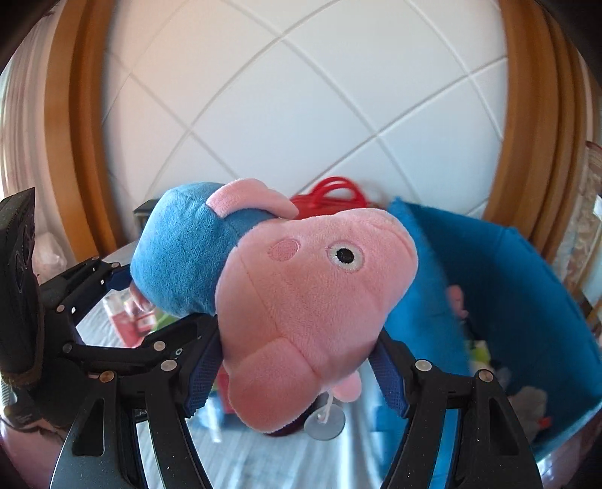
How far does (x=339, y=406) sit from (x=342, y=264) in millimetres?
410

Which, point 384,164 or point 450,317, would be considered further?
point 384,164

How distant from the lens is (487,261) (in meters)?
0.502

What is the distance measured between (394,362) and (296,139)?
2.187ft

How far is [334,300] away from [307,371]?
0.029 meters

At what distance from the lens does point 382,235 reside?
0.094m

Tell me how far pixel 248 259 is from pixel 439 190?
0.759m

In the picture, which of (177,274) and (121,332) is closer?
(177,274)

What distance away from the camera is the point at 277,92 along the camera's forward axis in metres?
0.543

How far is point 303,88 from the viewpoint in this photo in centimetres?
52.8

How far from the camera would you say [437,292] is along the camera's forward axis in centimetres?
23.1

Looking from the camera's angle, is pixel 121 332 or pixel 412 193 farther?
pixel 412 193

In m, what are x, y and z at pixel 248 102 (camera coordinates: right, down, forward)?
(-0.139, -0.457, 0.564)

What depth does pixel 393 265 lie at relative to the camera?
9.1 centimetres

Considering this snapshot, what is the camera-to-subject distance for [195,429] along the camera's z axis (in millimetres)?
316

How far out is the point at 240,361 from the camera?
8.4 centimetres

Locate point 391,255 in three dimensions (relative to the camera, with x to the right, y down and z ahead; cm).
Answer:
(4.0, -0.1, 9.1)

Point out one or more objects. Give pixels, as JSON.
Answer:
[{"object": "open blue storage box", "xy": [519, 301]}, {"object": "red case", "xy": [335, 194]}, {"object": "clear suction cup", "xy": [324, 427]}]
